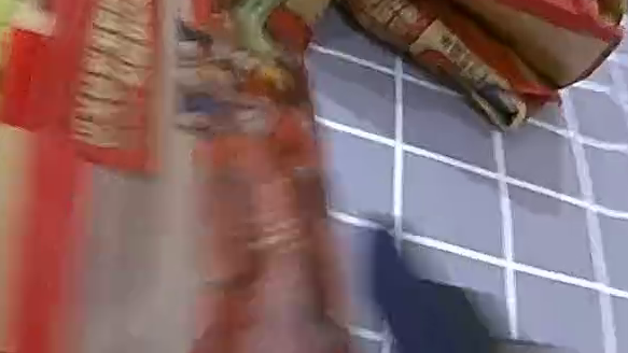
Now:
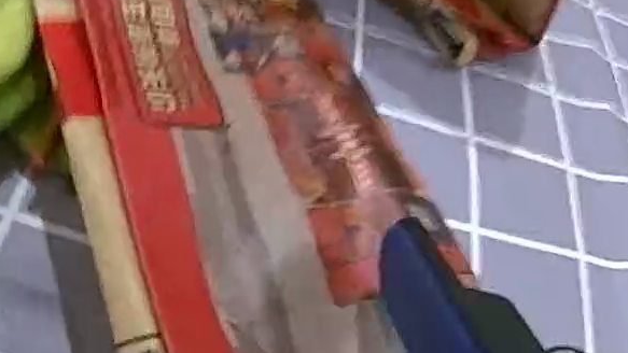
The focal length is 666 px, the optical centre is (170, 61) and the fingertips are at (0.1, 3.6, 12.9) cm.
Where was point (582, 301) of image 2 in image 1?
[605, 334]
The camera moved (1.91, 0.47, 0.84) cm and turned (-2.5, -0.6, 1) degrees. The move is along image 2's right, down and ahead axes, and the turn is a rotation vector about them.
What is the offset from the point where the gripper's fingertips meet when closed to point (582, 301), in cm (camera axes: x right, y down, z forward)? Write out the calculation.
Match in image 1: (605, 334)
Lens distortion: too large to triangulate
Estimated depth ~ 14.6 cm
Right of the camera ~ 11.1 cm
Down from the camera ~ 6.5 cm
Offset = (right, down, depth) - fingertips = (11.1, 6.5, 14.6) - (0.1, 3.6, 12.9) = (11.0, 2.9, 1.7) cm
Would closing now pinch that exact spot? no
